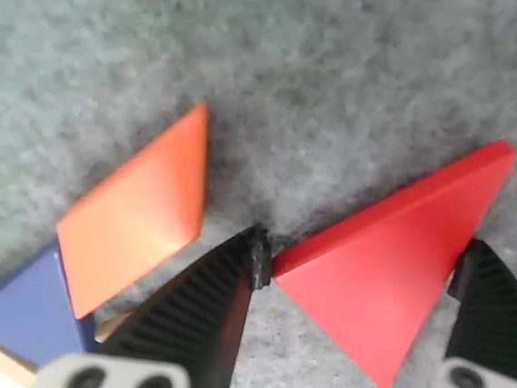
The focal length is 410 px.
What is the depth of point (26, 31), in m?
0.08
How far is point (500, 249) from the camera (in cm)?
11.3
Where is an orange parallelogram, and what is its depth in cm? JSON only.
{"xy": [137, 215], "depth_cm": 10.1}
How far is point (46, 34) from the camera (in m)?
0.08
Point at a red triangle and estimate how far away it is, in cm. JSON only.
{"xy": [400, 253], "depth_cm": 10.9}
